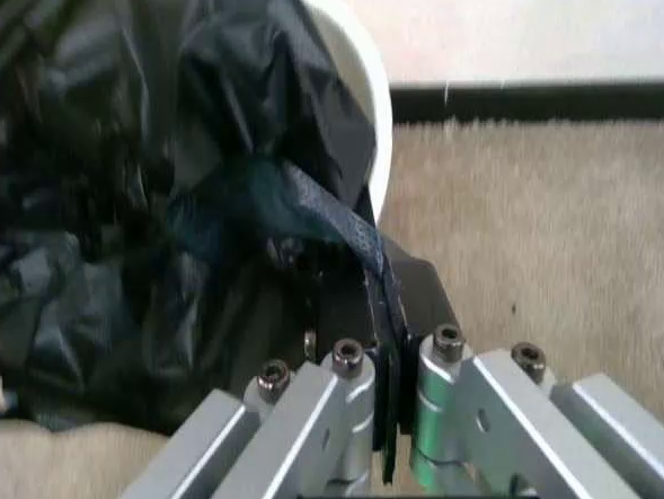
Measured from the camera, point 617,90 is 0.50 m away.
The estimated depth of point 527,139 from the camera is 0.53 m.
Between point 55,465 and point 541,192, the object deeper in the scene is point 541,192.
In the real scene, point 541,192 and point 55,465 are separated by 0.65 m, point to point.
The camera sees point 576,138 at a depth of 0.52 m.
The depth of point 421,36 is 0.48 m.
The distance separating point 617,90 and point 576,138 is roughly 0.06 m.
